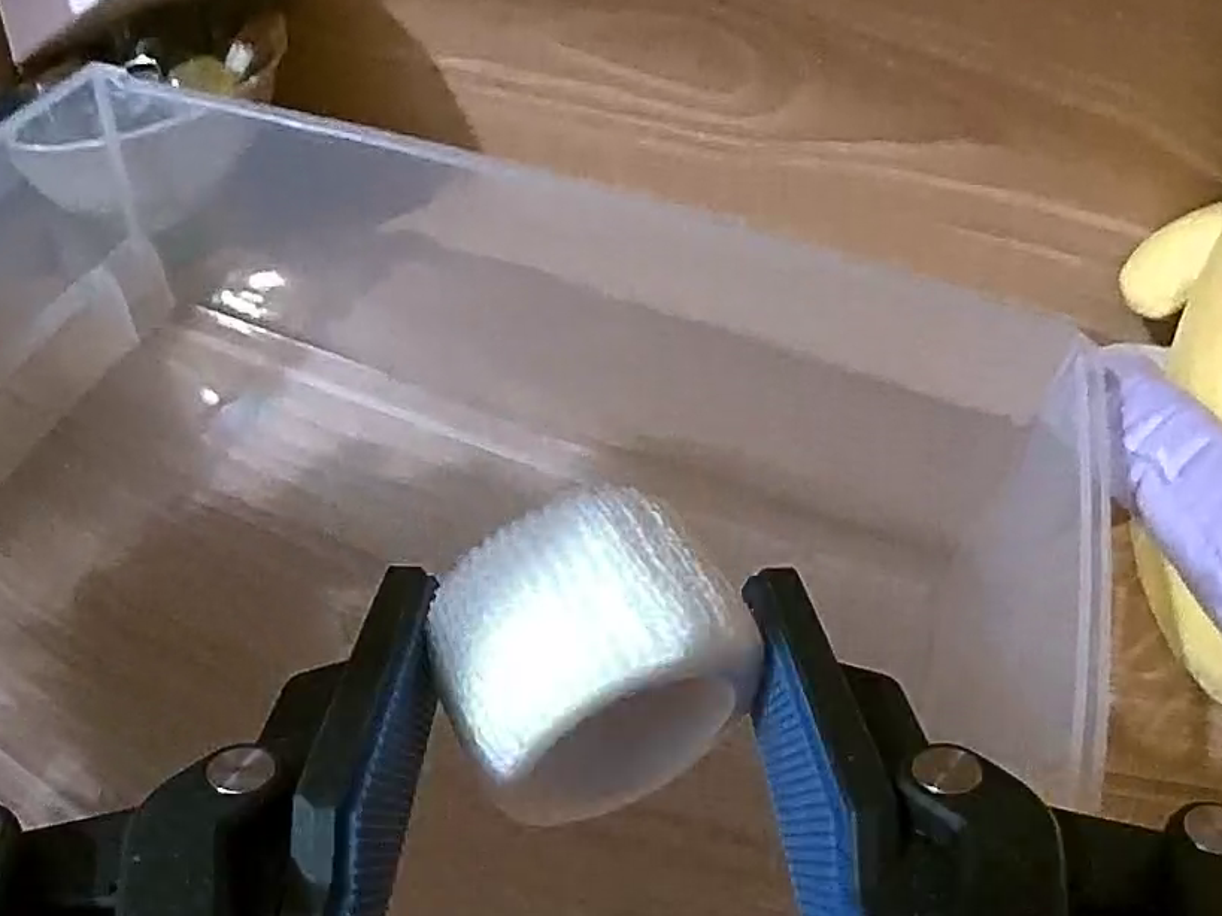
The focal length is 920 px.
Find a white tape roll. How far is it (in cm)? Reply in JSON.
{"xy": [596, 655], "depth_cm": 9.2}
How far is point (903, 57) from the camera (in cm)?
24.8
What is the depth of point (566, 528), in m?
0.105
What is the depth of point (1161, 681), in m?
0.189
